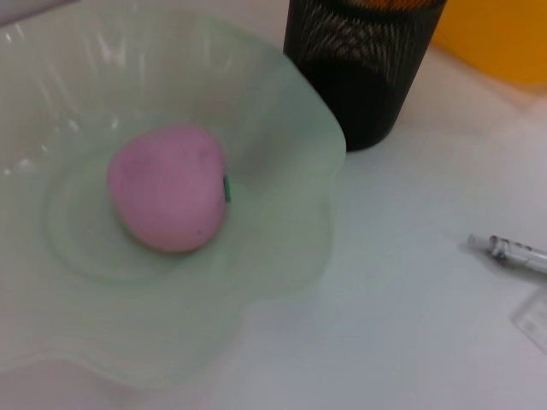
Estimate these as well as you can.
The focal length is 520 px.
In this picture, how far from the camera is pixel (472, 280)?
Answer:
28.3 centimeters
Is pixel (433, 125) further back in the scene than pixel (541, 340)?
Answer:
yes
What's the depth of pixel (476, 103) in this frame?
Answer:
35.7 centimeters
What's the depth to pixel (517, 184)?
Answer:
32.2 centimeters
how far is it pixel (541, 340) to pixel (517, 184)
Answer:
9.9 centimeters
